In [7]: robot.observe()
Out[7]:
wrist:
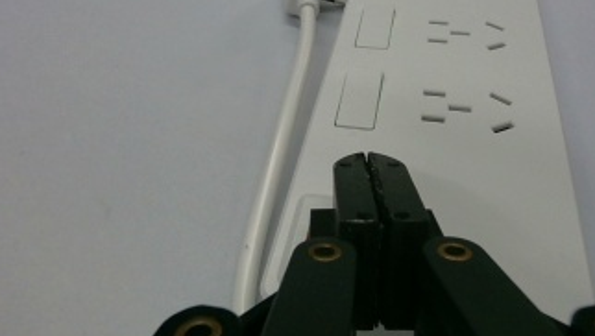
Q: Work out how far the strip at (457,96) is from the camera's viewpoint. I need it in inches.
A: 5.5 inches.
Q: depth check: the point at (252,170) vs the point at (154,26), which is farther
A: That's the point at (154,26).
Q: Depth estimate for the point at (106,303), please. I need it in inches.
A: The camera is 5.4 inches from the point at (106,303).
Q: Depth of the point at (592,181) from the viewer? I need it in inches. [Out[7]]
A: About 5.5 inches.
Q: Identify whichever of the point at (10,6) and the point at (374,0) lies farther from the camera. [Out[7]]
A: The point at (10,6).
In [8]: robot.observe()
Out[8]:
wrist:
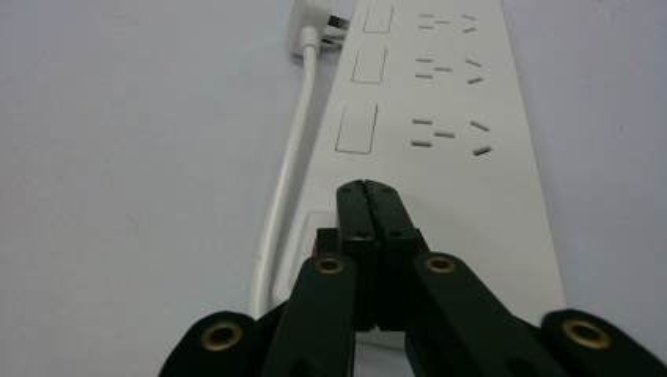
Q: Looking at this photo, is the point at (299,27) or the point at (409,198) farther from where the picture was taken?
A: The point at (299,27) is further away.
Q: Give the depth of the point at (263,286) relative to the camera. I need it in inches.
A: The camera is 4.8 inches from the point at (263,286).
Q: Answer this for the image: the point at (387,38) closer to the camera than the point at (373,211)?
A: no
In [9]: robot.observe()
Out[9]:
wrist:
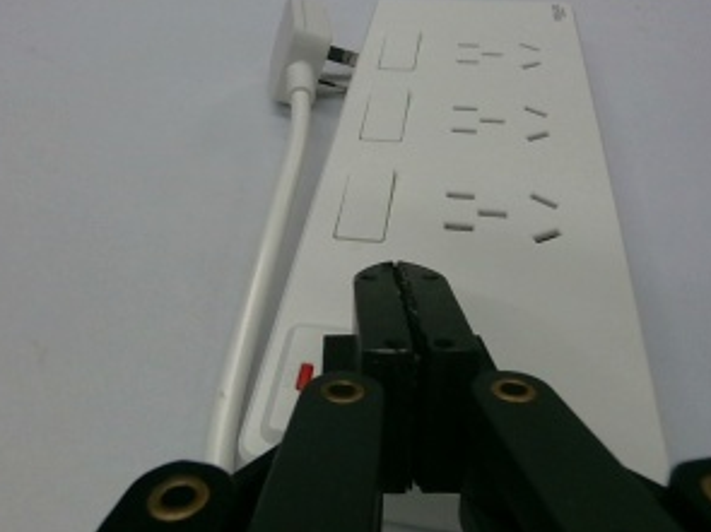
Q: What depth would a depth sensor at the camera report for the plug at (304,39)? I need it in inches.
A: About 7.9 inches from the camera.
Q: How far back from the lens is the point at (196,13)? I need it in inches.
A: 11.4 inches, roughly.
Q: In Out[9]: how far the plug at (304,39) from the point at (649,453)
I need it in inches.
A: Roughly 6.9 inches in a straight line.
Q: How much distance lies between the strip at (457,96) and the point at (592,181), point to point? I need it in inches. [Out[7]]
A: Estimated: 2.4 inches.
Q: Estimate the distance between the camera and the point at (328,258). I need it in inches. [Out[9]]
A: Maybe 5.4 inches.
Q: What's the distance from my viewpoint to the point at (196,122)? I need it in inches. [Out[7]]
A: Roughly 7.1 inches.
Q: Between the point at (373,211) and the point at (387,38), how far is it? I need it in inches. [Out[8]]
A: Straight line: 5.0 inches.
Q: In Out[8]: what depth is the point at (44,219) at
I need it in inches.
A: Somewhere near 5.9 inches.
